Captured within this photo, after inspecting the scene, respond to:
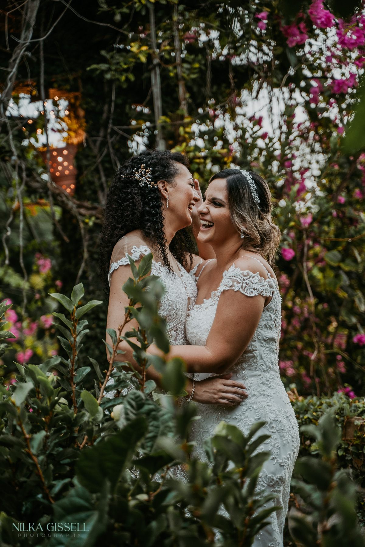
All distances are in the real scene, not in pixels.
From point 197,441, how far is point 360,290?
2.75 meters

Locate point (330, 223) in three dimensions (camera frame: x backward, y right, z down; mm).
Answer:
(-3697, 1438, -482)

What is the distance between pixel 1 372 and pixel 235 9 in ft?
19.0

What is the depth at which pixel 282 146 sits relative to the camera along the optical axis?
3049mm

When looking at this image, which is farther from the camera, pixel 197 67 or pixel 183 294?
pixel 197 67

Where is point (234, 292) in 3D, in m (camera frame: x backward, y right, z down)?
(-1.67, 0.23, 0.08)

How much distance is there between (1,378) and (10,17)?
9.08ft

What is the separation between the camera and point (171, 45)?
3.30 metres

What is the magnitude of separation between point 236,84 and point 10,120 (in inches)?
82.9

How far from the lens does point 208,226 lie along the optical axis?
2.03 m

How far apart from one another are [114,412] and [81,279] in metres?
2.84

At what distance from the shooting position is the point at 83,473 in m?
0.53

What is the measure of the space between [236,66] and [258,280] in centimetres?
271

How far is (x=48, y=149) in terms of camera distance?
3068 millimetres

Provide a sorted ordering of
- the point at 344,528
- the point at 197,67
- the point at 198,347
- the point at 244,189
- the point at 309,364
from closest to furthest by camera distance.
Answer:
the point at 344,528 < the point at 198,347 < the point at 244,189 < the point at 197,67 < the point at 309,364

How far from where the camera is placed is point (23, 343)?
491 centimetres

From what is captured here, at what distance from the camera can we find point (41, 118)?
341 cm

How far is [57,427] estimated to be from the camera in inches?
33.2

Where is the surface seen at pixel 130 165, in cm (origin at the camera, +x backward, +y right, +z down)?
(-223, -30, -63)

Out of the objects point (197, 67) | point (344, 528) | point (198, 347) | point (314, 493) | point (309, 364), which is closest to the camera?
point (344, 528)

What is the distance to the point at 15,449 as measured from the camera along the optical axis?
2.22 feet

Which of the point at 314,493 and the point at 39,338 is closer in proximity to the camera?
the point at 314,493

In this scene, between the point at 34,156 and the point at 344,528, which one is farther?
the point at 34,156
